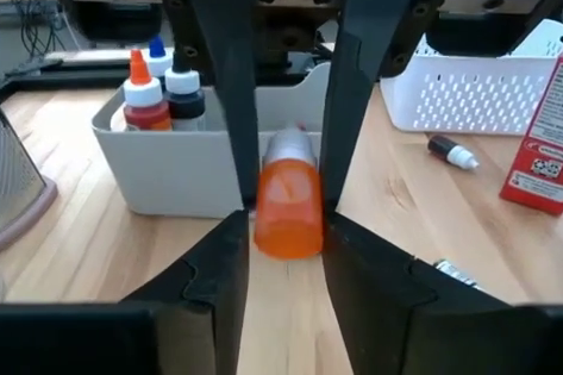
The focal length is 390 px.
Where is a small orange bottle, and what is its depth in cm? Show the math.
Location: (287, 199)
Edges: (257, 192), (321, 192)
Apparent size = 321 - 257 = 64 px
Physical size ≈ 1.7 cm
Depth = focal length · physical size / apparent size = 390 · 1.7 / 64 = 10.4 cm
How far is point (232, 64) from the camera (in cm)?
10.9
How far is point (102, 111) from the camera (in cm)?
29.5
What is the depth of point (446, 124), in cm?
38.9
